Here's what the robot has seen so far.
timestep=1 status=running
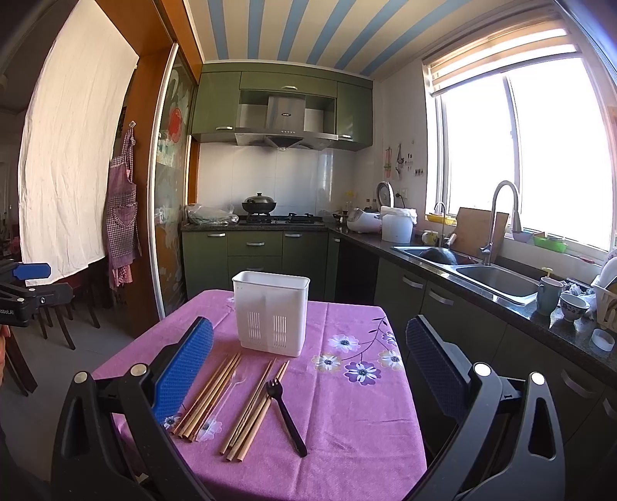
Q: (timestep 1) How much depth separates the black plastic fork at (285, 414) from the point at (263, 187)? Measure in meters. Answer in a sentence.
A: With the black plastic fork at (285, 414) set to zero depth, the point at (263, 187) sits at 2.11 m.
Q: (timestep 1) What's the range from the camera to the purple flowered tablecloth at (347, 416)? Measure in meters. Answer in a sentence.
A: The depth of the purple flowered tablecloth at (347, 416) is 0.30 m.
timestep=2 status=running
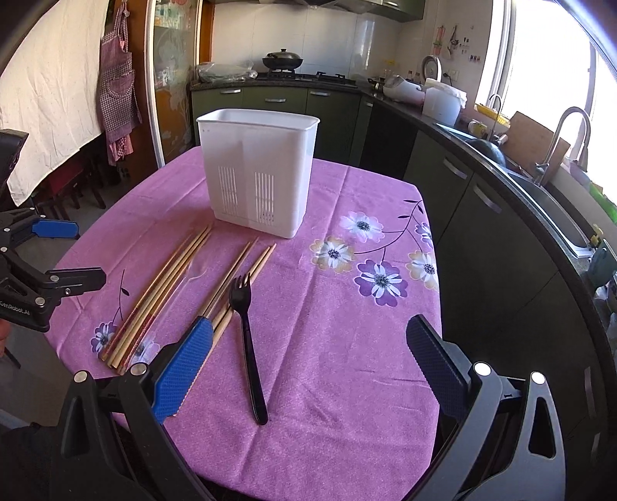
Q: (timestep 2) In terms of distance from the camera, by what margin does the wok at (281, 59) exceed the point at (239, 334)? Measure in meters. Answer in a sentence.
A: Taking the point at (239, 334) as the reference, the wok at (281, 59) is farther away by 1.11 m.
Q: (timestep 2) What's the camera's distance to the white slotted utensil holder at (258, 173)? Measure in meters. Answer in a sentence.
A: From where the picture was taken, the white slotted utensil holder at (258, 173) is about 0.26 m away.
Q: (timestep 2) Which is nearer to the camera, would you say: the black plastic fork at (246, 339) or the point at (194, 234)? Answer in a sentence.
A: Measured from the camera, the closer of the black plastic fork at (246, 339) and the point at (194, 234) is the black plastic fork at (246, 339).
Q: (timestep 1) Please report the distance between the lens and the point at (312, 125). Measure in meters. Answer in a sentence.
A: Seen from the camera, the point at (312, 125) lies at a depth of 2.34 m.
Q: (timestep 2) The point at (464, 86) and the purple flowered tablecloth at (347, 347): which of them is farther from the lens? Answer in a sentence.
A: Between the point at (464, 86) and the purple flowered tablecloth at (347, 347), the more distant from the lens is the point at (464, 86).
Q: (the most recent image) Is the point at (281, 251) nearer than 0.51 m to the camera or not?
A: yes
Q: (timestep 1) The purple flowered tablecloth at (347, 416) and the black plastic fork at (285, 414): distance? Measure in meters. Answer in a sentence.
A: The actual distance between the purple flowered tablecloth at (347, 416) and the black plastic fork at (285, 414) is close to 0.10 m.
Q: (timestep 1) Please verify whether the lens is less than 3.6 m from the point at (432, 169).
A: yes
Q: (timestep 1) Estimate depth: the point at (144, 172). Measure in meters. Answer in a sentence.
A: From where the picture was taken, the point at (144, 172) is about 1.15 m away.
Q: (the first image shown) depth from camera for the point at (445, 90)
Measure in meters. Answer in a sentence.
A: The estimated depth of the point at (445, 90) from the camera is 1.25 m.
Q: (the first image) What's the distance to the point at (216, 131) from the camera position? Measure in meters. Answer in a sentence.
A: Looking through the camera, the point at (216, 131) is about 1.82 m away.
